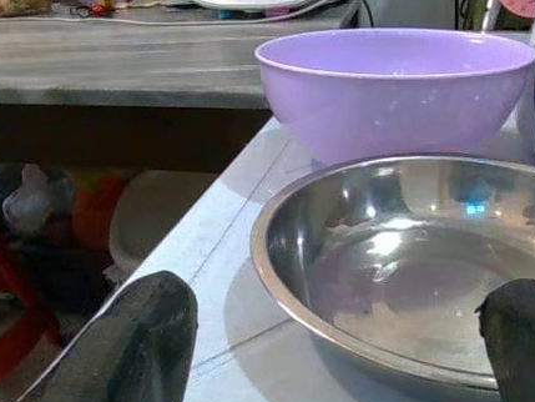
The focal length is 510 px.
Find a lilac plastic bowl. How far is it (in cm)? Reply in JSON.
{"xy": [357, 94], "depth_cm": 22.0}
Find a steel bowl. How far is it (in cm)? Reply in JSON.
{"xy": [382, 252], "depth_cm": 21.6}
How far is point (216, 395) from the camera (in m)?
0.156
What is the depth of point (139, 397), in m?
0.069
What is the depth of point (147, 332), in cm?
7.5
